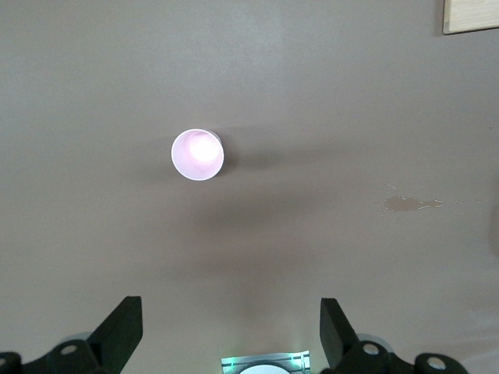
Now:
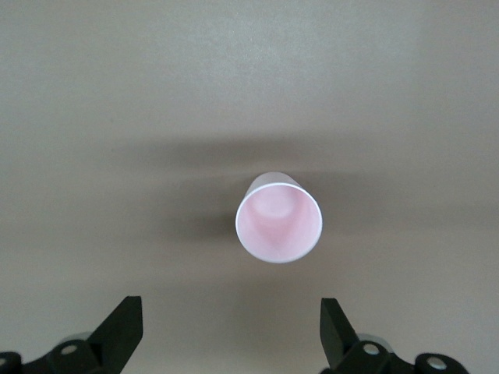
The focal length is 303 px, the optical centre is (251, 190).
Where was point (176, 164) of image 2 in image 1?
[139, 131]
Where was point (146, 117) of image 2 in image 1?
[116, 102]
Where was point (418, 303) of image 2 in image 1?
[320, 216]
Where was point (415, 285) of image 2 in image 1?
[315, 203]
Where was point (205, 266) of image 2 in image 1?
[167, 201]
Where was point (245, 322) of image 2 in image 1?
[201, 241]
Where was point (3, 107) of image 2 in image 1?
[26, 104]
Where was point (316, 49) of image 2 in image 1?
[216, 47]
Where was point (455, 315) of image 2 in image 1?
[349, 223]
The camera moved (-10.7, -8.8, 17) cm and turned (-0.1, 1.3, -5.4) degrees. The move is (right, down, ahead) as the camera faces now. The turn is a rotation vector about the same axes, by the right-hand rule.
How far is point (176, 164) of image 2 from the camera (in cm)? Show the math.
Same point in image 1: (139, 131)
Lens distortion: small
Corrected for the turn = (139, 131) rotated by (0.1, -1.3, 5.4) degrees = (137, 119)
Disparity in y = 119 - 164 = -45 px
Pixels from centre = 119 - 190 = -71 px
Depth = (focal length * move down - pixels from centre * move ahead) / disparity = (303 * (-8.8) - (-71) * 17) / (-45) = (-2666.4 - (-1207)) / (-45) = -1459.4 / (-45) = 32.4 cm
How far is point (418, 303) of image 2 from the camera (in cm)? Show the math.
Same point in image 1: (320, 216)
Lens distortion: small
Corrected for the turn = (320, 216) rotated by (0.1, -1.3, 5.4) degrees = (310, 221)
Disparity in x = 310 - 418 = -108 px
Pixels from centre = 310 - 251 = 59 px
Depth = (focal length * move right - pixels from centre * move ahead) / disparity = (303 * (-10.7) - 59 * 17) / (-108) = (-3242.1 - 1003) / (-108) = -4245.1 / (-108) = 39.3 cm
